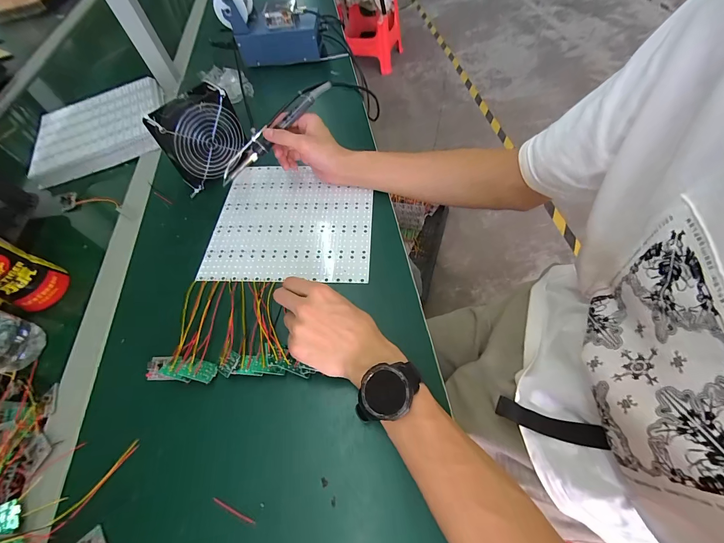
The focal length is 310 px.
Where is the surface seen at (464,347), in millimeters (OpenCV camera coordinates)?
(172, 126, 521)

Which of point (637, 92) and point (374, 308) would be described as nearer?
point (637, 92)

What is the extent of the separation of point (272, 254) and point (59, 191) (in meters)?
0.499

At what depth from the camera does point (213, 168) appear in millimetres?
515

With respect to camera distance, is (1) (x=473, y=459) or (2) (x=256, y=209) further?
(2) (x=256, y=209)

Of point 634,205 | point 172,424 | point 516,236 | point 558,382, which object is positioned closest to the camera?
point 634,205

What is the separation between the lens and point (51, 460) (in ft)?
1.055

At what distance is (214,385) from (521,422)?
1.235 ft

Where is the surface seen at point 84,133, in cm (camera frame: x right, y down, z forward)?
(-55.8, -27.7, 62.7)

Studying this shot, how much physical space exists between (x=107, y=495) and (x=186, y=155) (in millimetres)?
433

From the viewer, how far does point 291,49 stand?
693 millimetres

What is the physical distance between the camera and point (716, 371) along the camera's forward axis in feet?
0.718

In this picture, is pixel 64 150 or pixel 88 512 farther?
pixel 64 150

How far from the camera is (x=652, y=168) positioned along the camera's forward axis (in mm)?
270

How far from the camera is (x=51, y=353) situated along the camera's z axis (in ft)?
1.413

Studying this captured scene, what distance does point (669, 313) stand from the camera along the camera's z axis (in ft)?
0.859

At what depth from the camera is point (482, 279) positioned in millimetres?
1223

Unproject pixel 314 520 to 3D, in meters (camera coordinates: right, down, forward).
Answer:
(-0.043, 0.225, 0.281)

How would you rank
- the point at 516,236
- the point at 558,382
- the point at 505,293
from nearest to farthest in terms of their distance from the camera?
the point at 558,382 < the point at 505,293 < the point at 516,236

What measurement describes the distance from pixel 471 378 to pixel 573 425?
0.128 meters

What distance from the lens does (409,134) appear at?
173.0cm

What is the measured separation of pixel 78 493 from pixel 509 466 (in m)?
0.475

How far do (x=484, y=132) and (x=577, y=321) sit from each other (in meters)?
1.578
